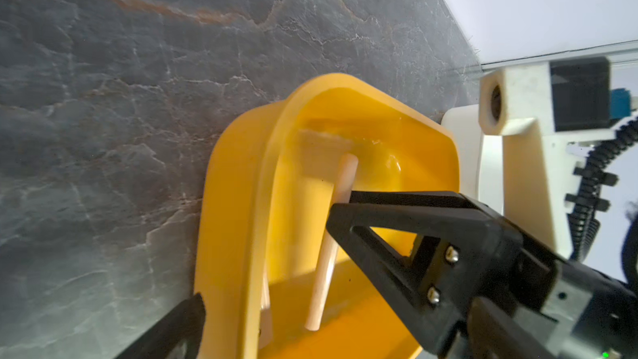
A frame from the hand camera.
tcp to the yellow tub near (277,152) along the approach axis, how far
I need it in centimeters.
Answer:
2.3
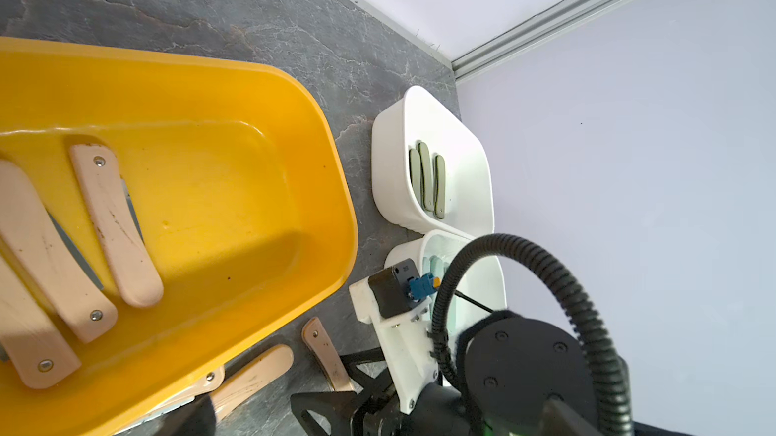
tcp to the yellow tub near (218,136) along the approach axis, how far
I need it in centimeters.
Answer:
21.7
